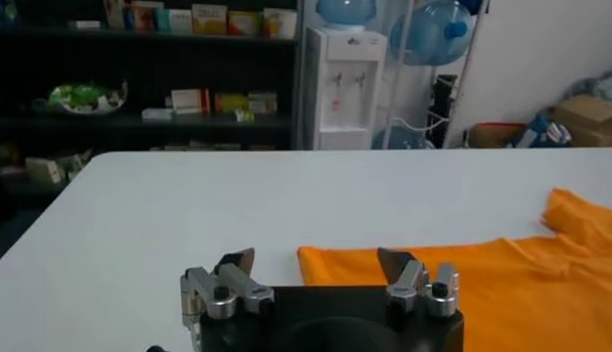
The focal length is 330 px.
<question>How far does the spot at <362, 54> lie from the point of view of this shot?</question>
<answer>1.4 metres</answer>
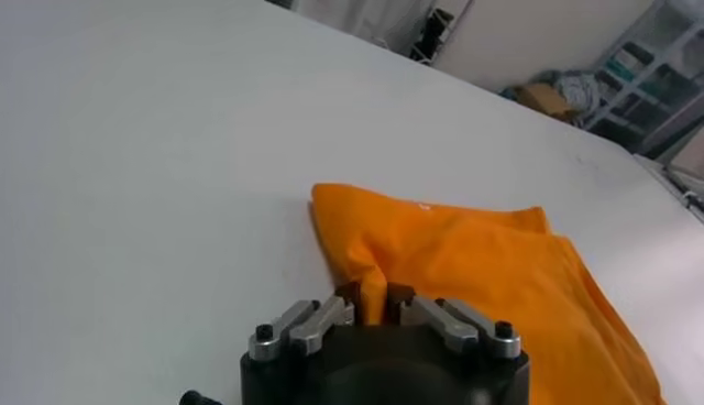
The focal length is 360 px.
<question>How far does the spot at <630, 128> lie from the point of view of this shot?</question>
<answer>2.5 metres</answer>
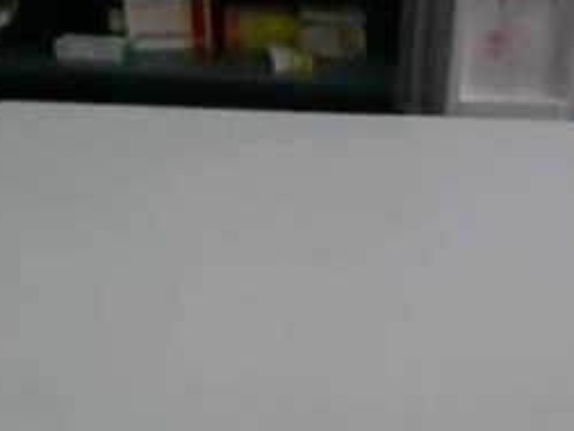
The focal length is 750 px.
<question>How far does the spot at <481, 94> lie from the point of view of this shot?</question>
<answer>1.6 metres</answer>
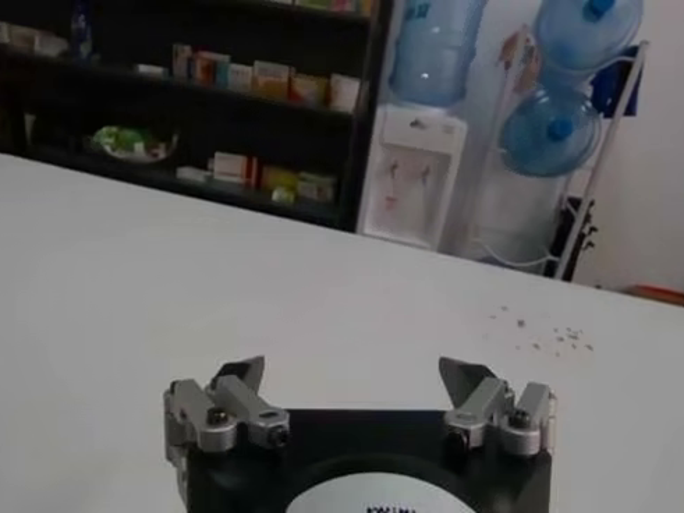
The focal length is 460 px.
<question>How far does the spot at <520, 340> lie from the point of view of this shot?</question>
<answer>0.5 metres</answer>
